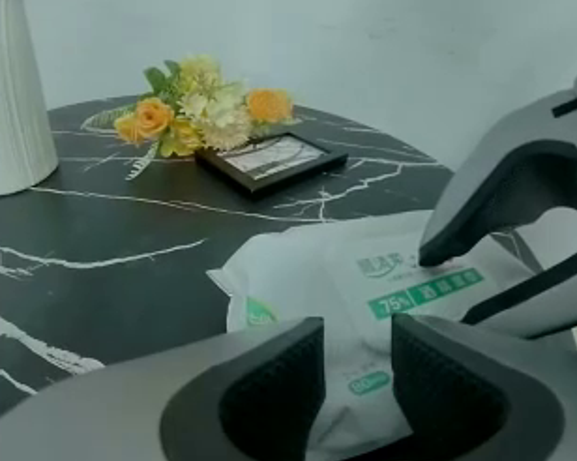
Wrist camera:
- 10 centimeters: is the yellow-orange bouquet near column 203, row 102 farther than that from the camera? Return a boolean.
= true
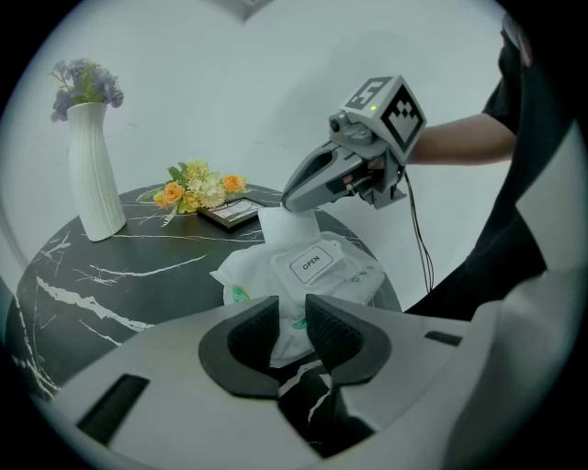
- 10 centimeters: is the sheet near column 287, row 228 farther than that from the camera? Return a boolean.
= true
